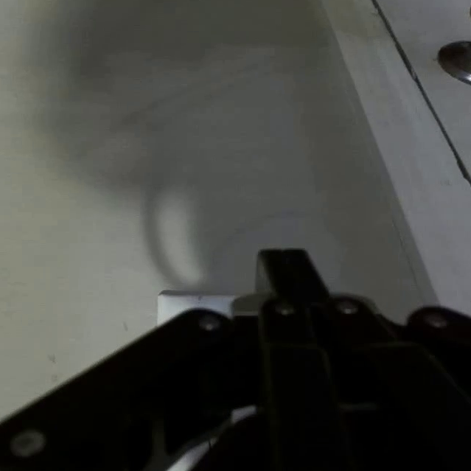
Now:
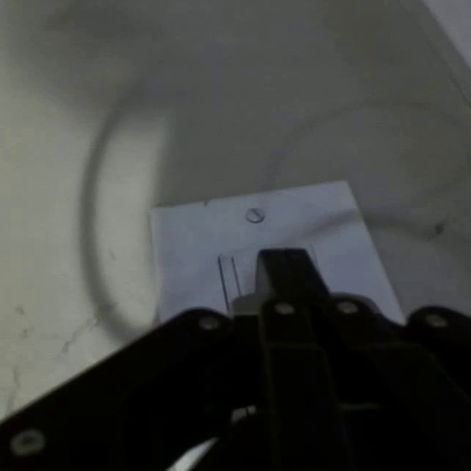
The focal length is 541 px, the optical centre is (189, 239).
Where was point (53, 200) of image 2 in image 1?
[84, 273]
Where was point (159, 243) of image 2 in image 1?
[162, 322]
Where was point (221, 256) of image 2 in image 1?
hidden
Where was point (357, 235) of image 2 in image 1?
hidden
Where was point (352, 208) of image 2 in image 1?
hidden
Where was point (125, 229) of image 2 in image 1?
[137, 307]
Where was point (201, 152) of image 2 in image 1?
[201, 253]
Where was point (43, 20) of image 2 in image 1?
[87, 114]
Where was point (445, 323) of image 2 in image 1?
on the gripper
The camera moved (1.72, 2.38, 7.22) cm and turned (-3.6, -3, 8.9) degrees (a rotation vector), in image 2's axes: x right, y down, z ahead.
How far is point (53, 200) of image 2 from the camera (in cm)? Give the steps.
In image 1: (84, 273)
Lens distortion: small
Corrected for the turn = (84, 273) rotated by (3.6, 3, -8.9) degrees = (117, 252)
Disparity in x = 117 - 53 = 64 px
Pixels from centre = 117 - 189 = -72 px
Depth = (focal length × move right - pixels from centre × move ahead) / disparity = (541 × 1.72 - (-72) × 7.22) / 64 = (930.52 - (-519.84)) / 64 = 1450.36 / 64 = 22.7 cm
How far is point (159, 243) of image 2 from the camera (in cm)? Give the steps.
In image 1: (162, 322)
Lens distortion: small
Corrected for the turn = (162, 322) rotated by (3.6, 3, -8.9) degrees = (201, 289)
Disparity in y = 289 - 243 = 46 px
Pixels from centre = 289 - 239 = 50 px
Depth = (focal length × move down - pixels from centre × move ahead) / disparity = (541 × 2.38 - 50 × 7.22) / 46 = (1287.58 - 361) / 46 = 926.58 / 46 = 20.1 cm
